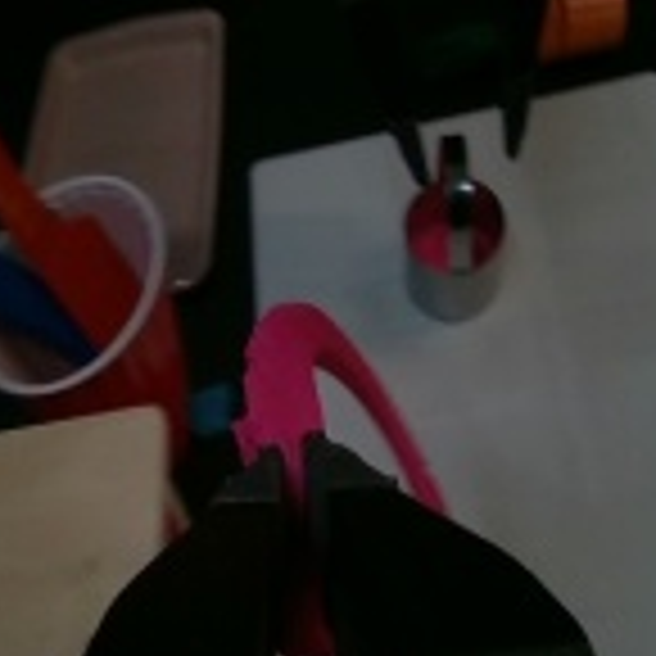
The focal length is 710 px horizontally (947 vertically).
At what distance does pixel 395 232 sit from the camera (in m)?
0.410

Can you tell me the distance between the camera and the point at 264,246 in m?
0.416

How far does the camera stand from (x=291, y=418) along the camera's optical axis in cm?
13.7

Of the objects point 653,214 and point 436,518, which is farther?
point 653,214

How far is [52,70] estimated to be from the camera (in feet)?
1.636

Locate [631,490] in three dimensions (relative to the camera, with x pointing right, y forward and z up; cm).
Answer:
(13.9, 33.7, -5.6)

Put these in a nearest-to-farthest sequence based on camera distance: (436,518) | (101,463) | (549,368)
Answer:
(436,518) < (101,463) < (549,368)

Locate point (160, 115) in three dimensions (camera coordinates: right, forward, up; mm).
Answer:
(-114, 474, 108)

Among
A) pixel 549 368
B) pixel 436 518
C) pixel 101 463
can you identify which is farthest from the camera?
pixel 549 368

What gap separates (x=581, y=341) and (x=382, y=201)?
4.90 inches

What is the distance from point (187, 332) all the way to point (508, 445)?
0.180m

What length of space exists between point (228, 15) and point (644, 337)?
319 millimetres

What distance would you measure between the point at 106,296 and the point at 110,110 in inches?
8.30

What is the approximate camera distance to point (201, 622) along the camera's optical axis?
0.079 meters

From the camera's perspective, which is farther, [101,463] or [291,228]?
[291,228]

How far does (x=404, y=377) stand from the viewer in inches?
14.59

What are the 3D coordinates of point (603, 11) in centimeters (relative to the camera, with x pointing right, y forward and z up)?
(16.2, 43.6, 14.0)

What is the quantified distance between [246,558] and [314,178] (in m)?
0.351

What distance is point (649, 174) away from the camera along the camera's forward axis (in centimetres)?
41.0

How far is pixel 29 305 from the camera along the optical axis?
0.278 meters

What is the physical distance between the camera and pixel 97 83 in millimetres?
497

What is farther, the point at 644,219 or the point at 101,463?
the point at 644,219
